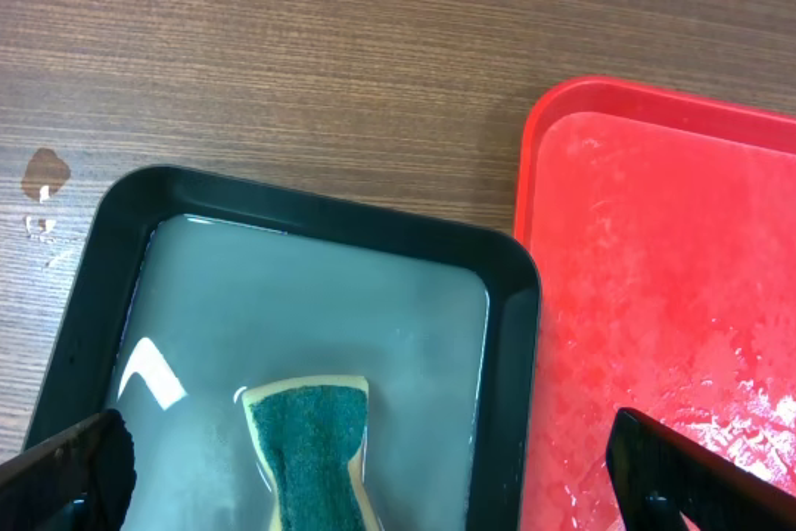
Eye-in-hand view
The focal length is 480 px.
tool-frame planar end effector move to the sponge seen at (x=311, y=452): Left: 0.9 inches, down: 3.1 inches
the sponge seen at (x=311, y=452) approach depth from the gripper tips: 2.7 inches
